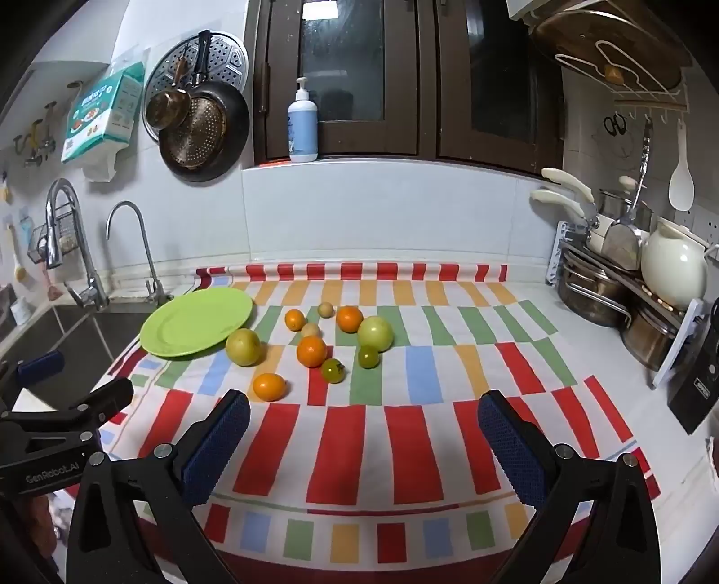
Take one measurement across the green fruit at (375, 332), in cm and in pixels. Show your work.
Real span ≈ 4.8 cm
Opposite edges: (359, 327), (393, 338)
Span in the image = √((393 − 359)² + (338 − 327)²) = 36 px
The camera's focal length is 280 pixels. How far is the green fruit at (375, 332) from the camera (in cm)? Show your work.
Depth = focal length × real span ÷ span in the image = 280 × 4.8 ÷ 36 = 37.3 cm
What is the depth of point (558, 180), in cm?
42.2
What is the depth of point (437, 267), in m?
0.572
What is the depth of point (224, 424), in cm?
8.0
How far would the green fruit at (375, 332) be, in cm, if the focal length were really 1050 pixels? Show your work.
Depth = focal length × real span ÷ span in the image = 1050 × 4.8 ÷ 36 = 140.0 cm
